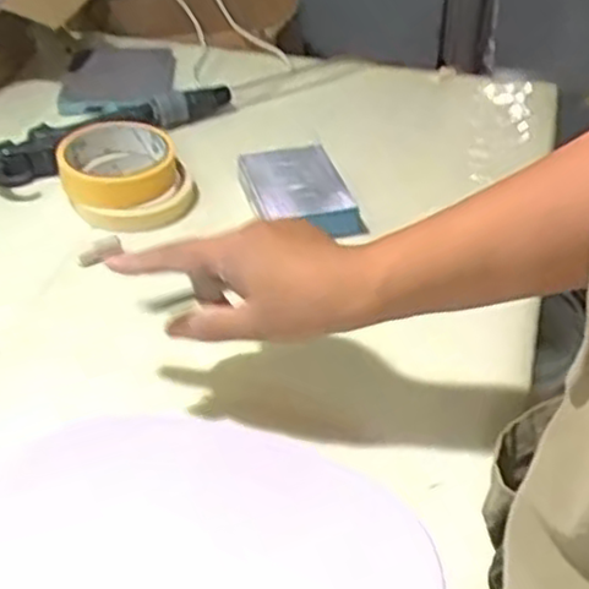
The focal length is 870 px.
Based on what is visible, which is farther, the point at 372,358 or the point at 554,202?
the point at 372,358

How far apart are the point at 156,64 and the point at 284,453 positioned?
0.503m

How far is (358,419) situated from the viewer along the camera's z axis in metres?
0.516

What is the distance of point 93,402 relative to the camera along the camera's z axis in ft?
1.717

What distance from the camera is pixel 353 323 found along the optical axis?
1.488ft

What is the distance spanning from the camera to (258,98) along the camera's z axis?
0.807 metres

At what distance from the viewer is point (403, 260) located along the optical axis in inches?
17.29

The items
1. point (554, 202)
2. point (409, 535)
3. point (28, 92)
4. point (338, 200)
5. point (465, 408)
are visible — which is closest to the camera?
point (554, 202)

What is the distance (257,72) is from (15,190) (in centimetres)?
25.6

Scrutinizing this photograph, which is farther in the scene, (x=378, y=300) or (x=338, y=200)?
(x=338, y=200)

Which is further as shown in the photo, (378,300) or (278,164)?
(278,164)

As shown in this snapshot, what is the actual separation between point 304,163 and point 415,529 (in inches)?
12.60

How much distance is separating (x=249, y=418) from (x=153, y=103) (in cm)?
35.8

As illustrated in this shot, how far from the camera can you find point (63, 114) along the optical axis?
0.794 metres

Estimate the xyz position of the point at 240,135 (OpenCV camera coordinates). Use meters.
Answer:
(-0.049, -0.144, 0.799)

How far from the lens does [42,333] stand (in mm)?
571

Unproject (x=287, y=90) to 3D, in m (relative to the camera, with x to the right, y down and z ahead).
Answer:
(-0.007, -0.188, 0.817)

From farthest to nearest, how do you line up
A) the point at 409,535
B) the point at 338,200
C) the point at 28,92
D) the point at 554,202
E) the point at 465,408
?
the point at 28,92, the point at 338,200, the point at 465,408, the point at 409,535, the point at 554,202

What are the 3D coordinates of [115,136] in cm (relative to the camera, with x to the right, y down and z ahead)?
(-14.2, -12.5, 69.6)

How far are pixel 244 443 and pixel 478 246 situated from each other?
17.6 cm

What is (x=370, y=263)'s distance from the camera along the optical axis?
1.457ft

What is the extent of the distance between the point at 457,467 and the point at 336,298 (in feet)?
0.403

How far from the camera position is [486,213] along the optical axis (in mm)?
425
